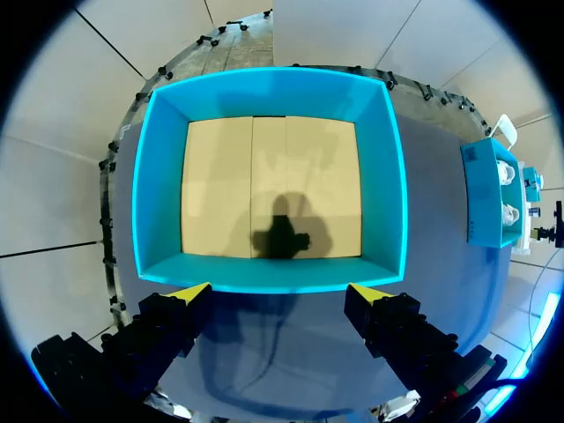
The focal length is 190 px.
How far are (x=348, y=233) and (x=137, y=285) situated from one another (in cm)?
51.0

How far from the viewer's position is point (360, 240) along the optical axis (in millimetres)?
338

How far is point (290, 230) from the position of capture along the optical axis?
13.32 inches

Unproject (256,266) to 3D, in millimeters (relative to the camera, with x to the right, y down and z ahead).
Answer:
(-39, 81, 289)

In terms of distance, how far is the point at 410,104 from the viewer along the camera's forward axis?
1.117m

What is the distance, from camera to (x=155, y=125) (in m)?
0.225

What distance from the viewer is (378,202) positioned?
27.1 centimetres

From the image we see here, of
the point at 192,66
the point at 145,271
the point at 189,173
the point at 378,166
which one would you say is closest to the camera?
the point at 145,271

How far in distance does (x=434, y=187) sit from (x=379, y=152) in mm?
246

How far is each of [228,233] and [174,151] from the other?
0.628 ft

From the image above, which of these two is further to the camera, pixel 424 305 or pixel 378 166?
pixel 424 305

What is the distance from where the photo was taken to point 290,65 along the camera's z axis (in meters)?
1.034

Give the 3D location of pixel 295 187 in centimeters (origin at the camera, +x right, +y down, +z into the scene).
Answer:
(2.8, -5.2, 33.8)

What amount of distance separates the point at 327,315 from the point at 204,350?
31.2 centimetres

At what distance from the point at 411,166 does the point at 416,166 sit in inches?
0.63

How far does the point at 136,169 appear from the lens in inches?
7.96

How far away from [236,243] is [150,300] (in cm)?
27.8

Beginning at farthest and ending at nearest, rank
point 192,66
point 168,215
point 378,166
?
point 192,66 > point 168,215 > point 378,166

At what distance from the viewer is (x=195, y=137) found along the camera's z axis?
33.5 cm

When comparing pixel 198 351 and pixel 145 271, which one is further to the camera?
pixel 198 351

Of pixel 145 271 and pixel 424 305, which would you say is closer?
pixel 145 271

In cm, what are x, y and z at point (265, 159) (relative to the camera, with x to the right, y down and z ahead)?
(-2.8, -10.5, 33.8)

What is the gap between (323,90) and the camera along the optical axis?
0.805 ft
